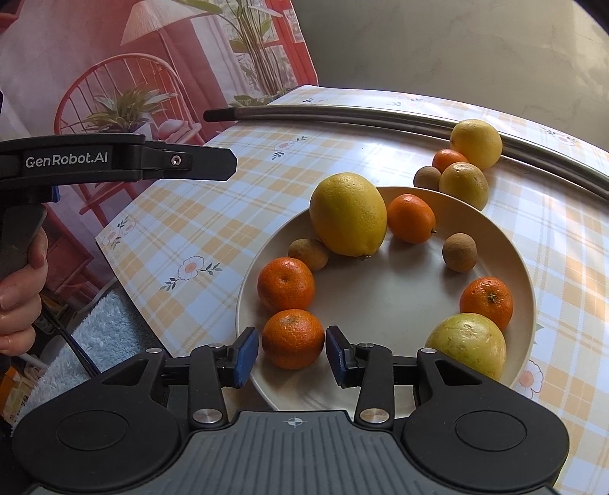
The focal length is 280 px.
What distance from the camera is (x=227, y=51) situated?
2.332 ft

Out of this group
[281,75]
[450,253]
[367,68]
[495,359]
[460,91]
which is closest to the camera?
[495,359]

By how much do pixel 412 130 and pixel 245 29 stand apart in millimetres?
782

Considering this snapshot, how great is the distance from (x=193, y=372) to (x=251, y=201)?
0.864ft

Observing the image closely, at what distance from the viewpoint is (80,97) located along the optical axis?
51.2 centimetres

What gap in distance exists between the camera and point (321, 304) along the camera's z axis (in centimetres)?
20.1

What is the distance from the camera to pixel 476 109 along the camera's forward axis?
347mm

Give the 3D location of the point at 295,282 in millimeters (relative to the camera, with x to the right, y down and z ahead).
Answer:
(2, 11, 183)

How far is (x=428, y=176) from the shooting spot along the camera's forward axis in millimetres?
229

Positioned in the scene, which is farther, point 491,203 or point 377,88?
point 377,88

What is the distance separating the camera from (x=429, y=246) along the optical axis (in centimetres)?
20.5

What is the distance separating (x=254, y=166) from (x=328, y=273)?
0.749ft

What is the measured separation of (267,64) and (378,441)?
1.07 metres

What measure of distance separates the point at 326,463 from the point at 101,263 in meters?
0.98

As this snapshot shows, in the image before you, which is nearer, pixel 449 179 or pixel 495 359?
pixel 495 359

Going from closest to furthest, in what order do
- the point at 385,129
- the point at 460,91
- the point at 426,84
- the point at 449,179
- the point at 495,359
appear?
the point at 495,359 < the point at 449,179 < the point at 385,129 < the point at 460,91 < the point at 426,84

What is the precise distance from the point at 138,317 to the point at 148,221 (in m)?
0.16

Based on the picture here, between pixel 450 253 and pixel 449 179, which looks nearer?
pixel 450 253

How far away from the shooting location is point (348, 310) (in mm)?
192

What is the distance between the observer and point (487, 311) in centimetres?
13.3

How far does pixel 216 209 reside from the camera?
1.084ft

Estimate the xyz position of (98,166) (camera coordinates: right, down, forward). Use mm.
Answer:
(-72, -37, 83)

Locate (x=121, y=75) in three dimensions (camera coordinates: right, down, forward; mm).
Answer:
(-480, -537, 561)
